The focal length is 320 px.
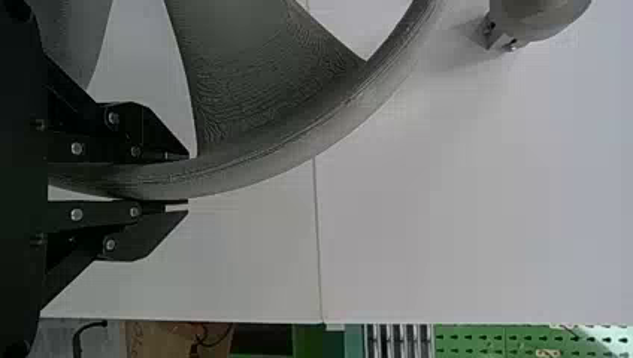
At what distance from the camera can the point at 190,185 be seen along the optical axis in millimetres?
121

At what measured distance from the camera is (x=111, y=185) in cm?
12.1

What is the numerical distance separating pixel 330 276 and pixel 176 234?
18.2 cm

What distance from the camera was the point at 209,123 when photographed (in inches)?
5.57

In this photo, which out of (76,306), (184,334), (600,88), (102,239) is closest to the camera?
(102,239)

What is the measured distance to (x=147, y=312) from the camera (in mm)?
375

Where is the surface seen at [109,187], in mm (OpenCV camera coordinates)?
(-79, 2, 122)

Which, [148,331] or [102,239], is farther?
[148,331]

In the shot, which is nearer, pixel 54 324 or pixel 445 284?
pixel 445 284

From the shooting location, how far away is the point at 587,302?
307mm

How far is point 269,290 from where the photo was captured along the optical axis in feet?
1.162

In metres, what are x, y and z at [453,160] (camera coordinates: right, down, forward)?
(0.136, -0.022, 0.325)

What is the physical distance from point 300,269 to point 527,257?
0.229 m

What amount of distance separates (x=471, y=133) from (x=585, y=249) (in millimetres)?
156

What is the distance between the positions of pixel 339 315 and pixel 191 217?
0.197 m

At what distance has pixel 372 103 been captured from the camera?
121 mm

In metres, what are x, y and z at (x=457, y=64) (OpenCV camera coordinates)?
(0.140, -0.118, 0.322)

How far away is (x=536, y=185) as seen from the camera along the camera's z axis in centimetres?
31.4

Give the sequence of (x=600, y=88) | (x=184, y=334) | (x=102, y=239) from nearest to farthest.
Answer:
1. (x=102, y=239)
2. (x=600, y=88)
3. (x=184, y=334)

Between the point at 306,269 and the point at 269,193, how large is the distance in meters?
0.092

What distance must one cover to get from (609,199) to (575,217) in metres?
0.035

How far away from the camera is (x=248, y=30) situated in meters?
0.142
